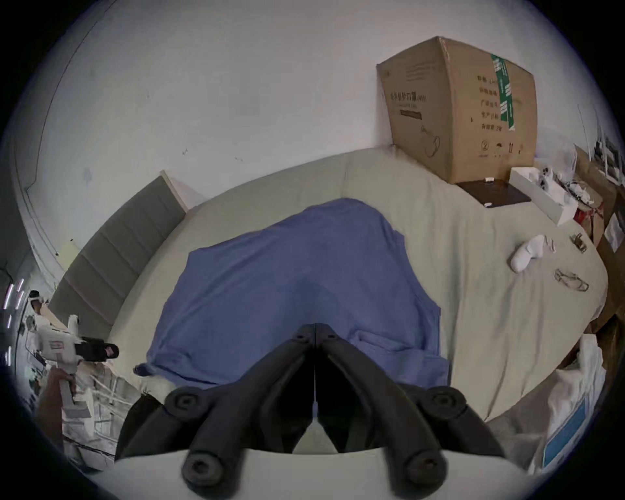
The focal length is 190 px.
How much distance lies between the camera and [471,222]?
13.45 inches

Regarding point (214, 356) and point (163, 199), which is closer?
point (214, 356)

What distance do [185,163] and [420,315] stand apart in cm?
144.7

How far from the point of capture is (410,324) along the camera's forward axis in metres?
0.248

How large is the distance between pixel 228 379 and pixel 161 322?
34.5cm

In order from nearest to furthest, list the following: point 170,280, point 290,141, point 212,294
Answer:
point 212,294
point 170,280
point 290,141

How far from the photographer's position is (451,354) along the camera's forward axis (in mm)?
189

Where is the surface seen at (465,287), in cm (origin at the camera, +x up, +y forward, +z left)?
(-6.5, 24.8, -26.9)

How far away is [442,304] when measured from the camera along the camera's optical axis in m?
0.249

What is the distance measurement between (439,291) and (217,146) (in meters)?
1.265

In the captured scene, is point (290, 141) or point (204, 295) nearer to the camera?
point (204, 295)

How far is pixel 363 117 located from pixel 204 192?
1154mm

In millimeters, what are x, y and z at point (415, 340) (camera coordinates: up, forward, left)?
(-134, 228, -153)

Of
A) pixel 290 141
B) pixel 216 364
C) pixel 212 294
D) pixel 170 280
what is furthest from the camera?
pixel 290 141

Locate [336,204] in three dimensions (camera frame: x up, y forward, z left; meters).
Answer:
(0.140, 0.546, -0.072)

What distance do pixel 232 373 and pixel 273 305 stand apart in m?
0.157

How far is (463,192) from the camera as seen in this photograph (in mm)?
433

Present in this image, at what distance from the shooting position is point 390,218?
1.435 feet

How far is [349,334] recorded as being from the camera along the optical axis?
268 mm

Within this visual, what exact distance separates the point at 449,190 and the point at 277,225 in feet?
1.826

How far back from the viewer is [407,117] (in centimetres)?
61.5

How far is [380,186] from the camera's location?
56.6 cm

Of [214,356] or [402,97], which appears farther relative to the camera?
[402,97]
